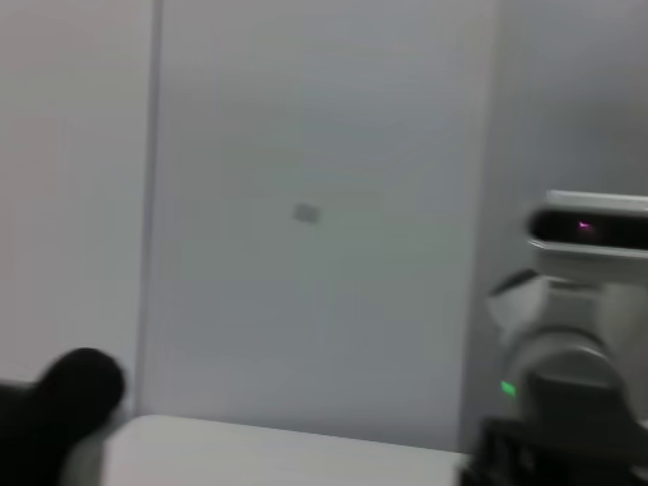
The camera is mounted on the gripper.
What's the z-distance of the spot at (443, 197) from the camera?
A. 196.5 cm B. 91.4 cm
B
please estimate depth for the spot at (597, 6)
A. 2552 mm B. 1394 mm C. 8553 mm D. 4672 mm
B
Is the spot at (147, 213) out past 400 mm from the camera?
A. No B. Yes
B
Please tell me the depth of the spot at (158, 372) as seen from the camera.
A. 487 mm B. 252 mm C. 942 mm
C
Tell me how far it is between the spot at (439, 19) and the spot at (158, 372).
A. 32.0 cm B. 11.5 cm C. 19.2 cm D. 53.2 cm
D
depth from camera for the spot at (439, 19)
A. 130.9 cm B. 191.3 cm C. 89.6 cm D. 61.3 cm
C
